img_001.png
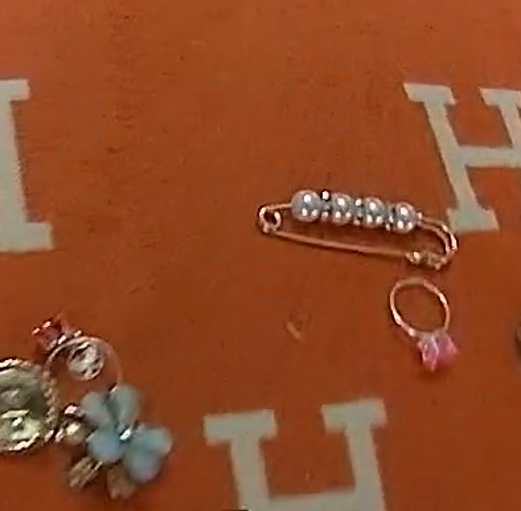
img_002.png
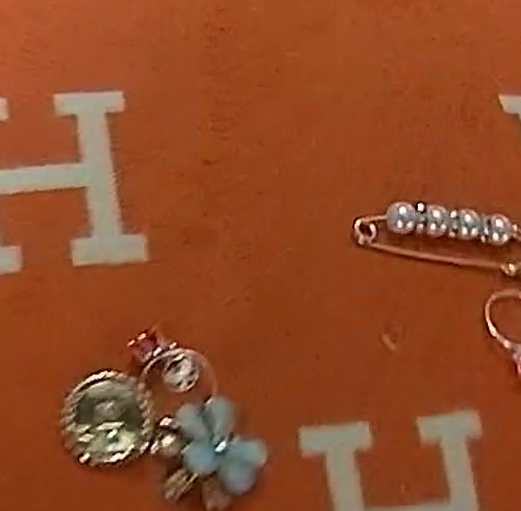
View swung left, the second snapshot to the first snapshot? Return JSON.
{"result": "no"}

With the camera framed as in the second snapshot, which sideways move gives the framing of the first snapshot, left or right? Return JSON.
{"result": "right"}

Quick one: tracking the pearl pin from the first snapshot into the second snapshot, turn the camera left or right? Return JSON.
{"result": "right"}

